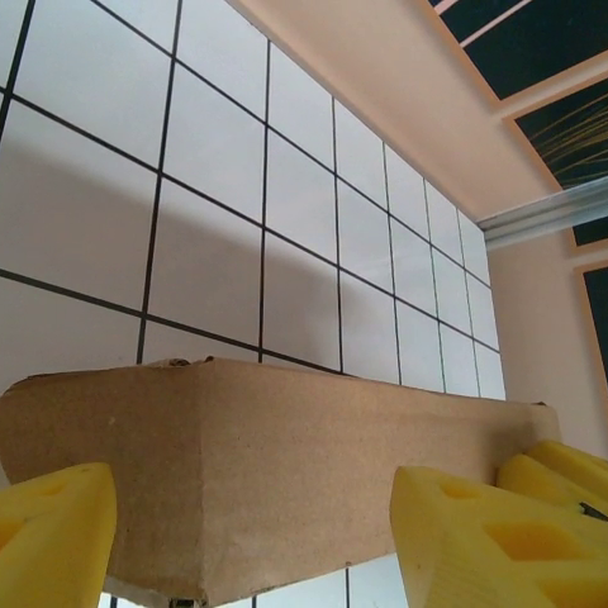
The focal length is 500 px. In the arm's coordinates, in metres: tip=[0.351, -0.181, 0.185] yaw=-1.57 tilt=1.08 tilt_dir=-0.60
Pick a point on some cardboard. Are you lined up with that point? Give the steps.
Cardboard: at (253, 469)
Spot straight below the gripper: (191, 489)
Gap right in the image ≈ 0.015 m
Gap up in the image ≈ 0.004 m
Image right, in the arm's axes = (cos(yaw), sin(yaw)) = (cos(-1.57), sin(-1.57)) = (0.001, -1.000)
Image up, in the arm's axes = (-sin(yaw), cos(yaw)) = (1.000, 0.001)
Move = gap right * image right + gap up * image up = 0.015 * (0.001, -1.000) + 0.004 * (1.000, 0.001) = (0.004, -0.015) m
Target = tip + move = (0.351, -0.181) + (0.004, -0.015) = (0.355, -0.196) m
Distance to move = sqrt(0.004^2 + (-0.015)^2) = 0.016 m
Lined up (within 0.02 m)? 0.016 < 0.02, so yes
